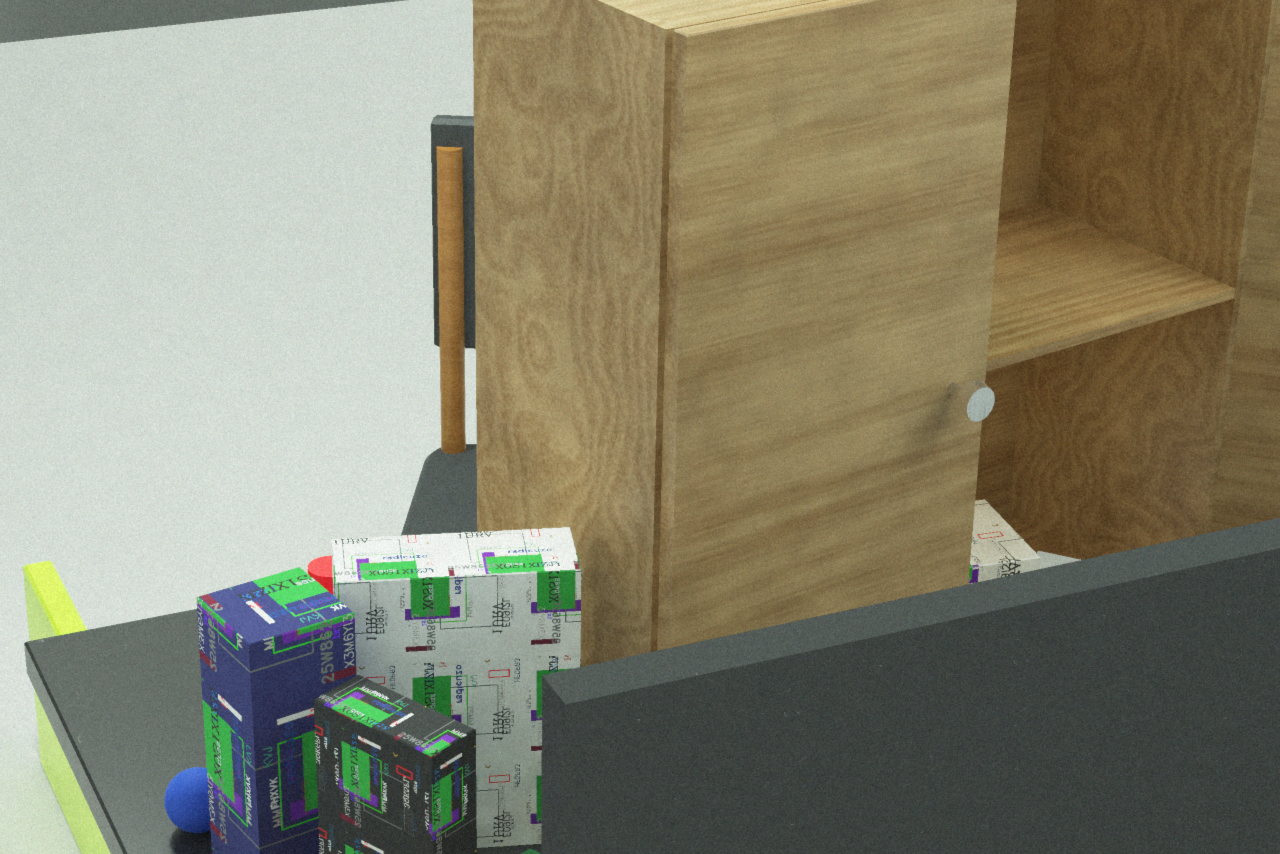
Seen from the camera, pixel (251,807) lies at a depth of 1.62 m.
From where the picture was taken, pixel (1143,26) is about 1.89 m away.
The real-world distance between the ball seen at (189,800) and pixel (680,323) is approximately 0.46 m.
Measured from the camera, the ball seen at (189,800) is 1.70 m away.
